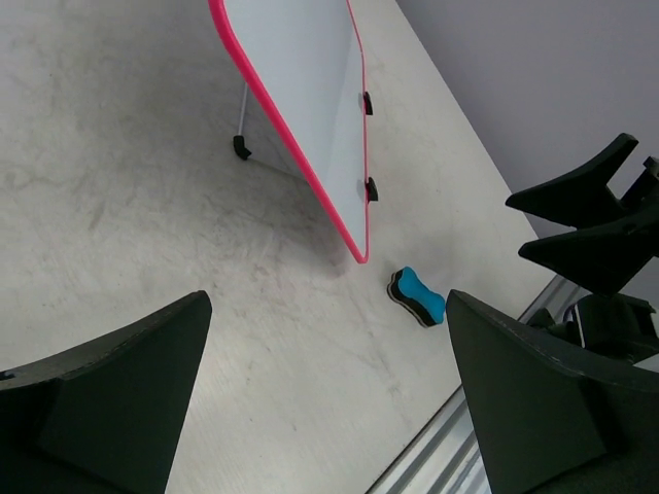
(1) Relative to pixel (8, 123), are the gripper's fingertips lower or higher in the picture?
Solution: The gripper's fingertips are lower in the picture.
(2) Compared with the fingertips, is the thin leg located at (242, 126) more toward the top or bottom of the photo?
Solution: The thin leg located at (242, 126) is closer to the top edge than the fingertips.
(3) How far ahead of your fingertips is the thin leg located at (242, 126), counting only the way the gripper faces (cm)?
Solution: Estimated 29.0 centimeters.
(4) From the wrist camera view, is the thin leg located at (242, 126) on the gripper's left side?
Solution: yes
